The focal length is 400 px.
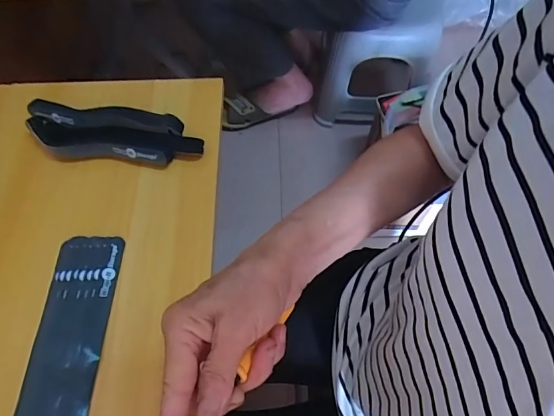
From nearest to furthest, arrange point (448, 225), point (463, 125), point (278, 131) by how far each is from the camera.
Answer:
point (448, 225)
point (463, 125)
point (278, 131)

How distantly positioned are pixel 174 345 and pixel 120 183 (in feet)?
1.064

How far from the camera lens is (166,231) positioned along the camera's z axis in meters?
0.514

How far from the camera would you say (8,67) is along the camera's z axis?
1.102 m

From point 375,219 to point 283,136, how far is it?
0.871 metres

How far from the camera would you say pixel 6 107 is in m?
0.509

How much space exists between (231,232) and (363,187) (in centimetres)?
92.2

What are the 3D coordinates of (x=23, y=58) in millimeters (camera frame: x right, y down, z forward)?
(-694, -410, 1086)

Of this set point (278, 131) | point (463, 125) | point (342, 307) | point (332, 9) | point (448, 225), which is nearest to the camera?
point (448, 225)

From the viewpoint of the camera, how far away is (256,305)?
22.9cm

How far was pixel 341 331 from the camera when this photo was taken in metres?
0.415

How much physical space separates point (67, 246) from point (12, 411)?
161mm

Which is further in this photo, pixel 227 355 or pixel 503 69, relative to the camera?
pixel 503 69

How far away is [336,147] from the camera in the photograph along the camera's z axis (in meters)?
1.180

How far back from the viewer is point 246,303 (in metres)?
0.228

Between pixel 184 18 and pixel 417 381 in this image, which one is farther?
pixel 184 18

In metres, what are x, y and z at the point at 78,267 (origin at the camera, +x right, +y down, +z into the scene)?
(-0.211, 0.063, 0.420)

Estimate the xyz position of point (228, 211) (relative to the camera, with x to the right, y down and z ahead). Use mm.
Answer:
(-148, 11, 1200)

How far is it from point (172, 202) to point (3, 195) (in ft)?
0.682

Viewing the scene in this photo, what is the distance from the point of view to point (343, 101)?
41.55 inches

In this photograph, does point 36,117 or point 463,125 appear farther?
point 36,117

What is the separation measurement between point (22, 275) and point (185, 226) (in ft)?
0.669

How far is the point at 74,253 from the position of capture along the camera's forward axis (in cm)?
42.8
